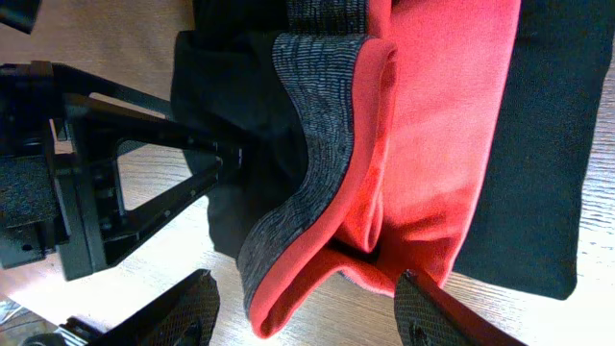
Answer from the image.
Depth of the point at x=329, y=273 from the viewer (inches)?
5.2
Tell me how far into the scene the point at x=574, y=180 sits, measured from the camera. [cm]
13.1
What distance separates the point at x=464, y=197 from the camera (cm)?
13.6
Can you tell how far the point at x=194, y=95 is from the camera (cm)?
16.7
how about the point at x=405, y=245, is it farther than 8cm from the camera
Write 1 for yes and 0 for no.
1
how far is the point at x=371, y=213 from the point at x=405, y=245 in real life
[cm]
3.2
